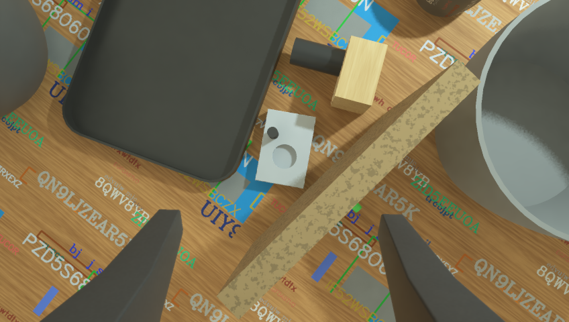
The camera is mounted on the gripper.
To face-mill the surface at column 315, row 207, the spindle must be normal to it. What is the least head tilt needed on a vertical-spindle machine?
0 degrees.
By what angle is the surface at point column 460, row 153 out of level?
86 degrees.
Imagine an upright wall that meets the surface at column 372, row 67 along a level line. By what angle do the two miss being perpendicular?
0 degrees.
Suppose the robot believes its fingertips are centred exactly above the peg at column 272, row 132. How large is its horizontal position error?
3 in.
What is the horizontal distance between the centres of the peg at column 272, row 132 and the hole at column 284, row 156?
1 in.
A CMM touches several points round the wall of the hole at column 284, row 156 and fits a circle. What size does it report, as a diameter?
1 in.
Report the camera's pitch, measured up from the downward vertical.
3 degrees.
